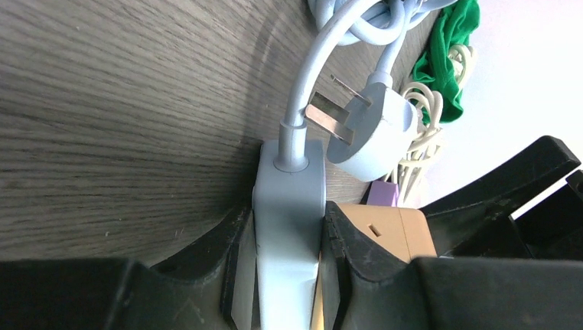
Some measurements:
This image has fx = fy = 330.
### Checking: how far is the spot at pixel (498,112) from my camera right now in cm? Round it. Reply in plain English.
Roughly 65 centimeters.

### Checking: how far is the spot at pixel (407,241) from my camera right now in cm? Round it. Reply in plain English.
Roughly 16 centimeters.

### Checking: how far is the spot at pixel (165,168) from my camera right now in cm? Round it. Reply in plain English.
Roughly 10 centimeters.

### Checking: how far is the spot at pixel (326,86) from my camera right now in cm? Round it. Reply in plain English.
Roughly 19 centimeters.

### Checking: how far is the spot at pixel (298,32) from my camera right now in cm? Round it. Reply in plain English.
Roughly 14 centimeters.

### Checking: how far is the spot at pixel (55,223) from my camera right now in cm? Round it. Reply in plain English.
Roughly 8 centimeters.

